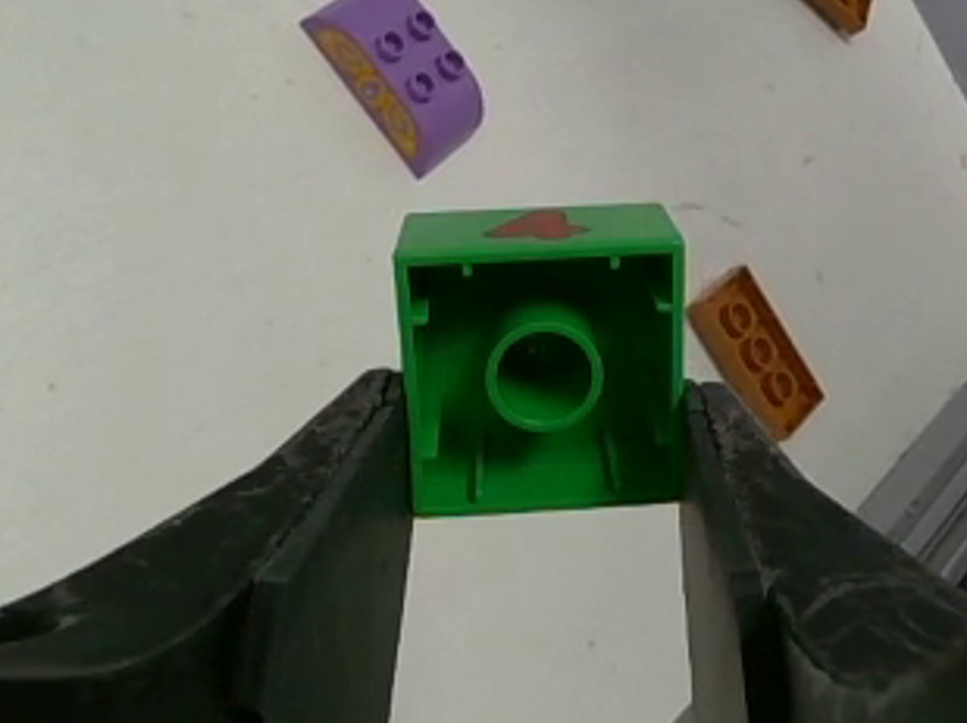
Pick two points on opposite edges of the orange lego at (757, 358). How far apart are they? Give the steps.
True size ~ 6.5 cm
Edge pixels: (713, 285), (797, 424)
Size in the image = sqrt((797 - 713)**2 + (424 - 285)**2) = 162 px
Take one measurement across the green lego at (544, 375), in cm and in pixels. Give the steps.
True size ~ 3.6 cm
Edge pixels: (537, 212), (550, 509)
Size in the image = sqrt((550 - 537)**2 + (509 - 212)**2) = 297 px
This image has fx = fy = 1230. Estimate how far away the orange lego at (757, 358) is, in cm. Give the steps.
Depth = focal length * true size / size in the image = 1230 * 6.5 / 162 = 49.4 cm
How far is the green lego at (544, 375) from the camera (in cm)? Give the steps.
Depth = focal length * true size / size in the image = 1230 * 3.6 / 297 = 14.9 cm
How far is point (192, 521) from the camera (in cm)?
9.7
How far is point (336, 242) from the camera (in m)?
0.385
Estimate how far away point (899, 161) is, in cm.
59.5
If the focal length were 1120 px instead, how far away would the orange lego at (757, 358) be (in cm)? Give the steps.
Depth = focal length * true size / size in the image = 1120 * 6.5 / 162 = 44.9 cm
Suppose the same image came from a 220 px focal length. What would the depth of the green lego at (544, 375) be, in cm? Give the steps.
Depth = focal length * true size / size in the image = 220 * 3.6 / 297 = 2.7 cm
